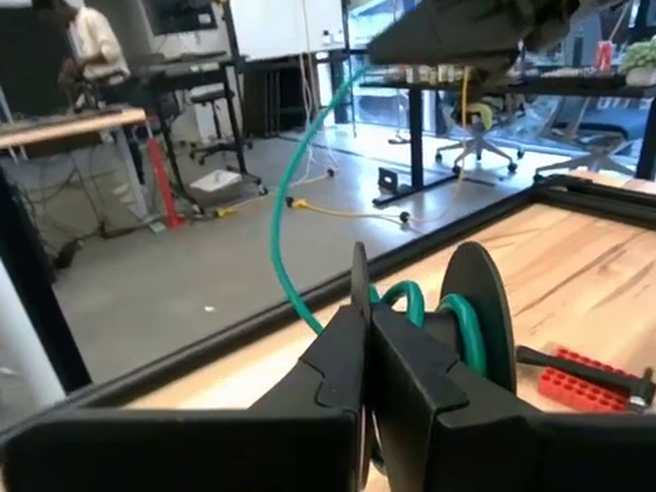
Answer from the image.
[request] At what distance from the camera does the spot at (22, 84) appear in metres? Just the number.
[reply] 2.99
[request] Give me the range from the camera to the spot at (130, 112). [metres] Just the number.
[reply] 2.65
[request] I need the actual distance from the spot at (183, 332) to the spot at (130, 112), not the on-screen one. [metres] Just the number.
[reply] 1.50
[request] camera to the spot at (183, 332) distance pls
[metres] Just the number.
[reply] 1.92
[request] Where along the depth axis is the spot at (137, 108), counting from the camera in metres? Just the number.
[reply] 2.74
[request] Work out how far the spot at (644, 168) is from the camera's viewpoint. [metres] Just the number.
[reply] 1.98
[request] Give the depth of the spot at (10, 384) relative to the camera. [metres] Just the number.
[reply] 1.64
